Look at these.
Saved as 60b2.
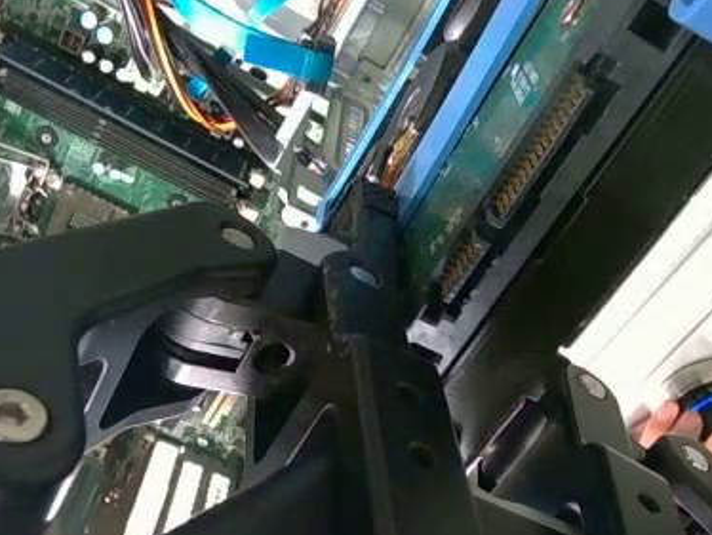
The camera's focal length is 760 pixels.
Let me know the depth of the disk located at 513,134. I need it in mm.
125 mm, roughly.
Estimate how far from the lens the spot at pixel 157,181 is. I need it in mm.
419 mm, roughly.
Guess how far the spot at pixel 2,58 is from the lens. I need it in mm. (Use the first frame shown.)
359 mm.
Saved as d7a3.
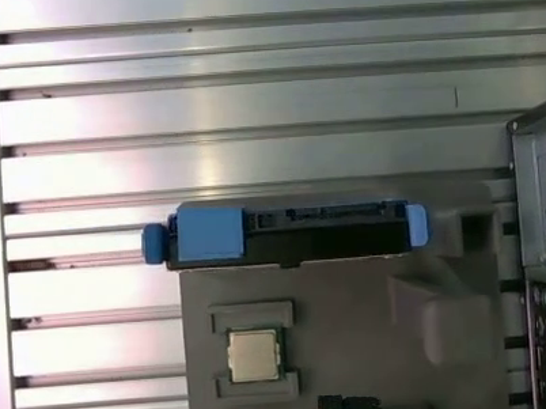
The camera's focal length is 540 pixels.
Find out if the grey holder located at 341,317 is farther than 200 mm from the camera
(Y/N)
Y
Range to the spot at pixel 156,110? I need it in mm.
Looks like 385 mm.
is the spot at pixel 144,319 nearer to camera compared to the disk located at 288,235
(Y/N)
N
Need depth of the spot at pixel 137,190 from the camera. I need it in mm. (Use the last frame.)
The camera is 383 mm from the spot at pixel 137,190.
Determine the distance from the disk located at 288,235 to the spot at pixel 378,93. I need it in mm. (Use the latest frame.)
Straight line: 195 mm.
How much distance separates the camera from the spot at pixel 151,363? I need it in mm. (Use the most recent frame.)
The depth is 375 mm.
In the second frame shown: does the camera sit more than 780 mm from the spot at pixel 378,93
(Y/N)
N
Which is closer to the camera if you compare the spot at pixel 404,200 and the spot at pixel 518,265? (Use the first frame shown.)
The nearer one is the spot at pixel 518,265.
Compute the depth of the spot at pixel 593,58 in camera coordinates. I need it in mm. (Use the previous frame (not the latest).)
It's 113 mm away.
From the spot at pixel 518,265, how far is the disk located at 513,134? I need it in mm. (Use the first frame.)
About 22 mm.
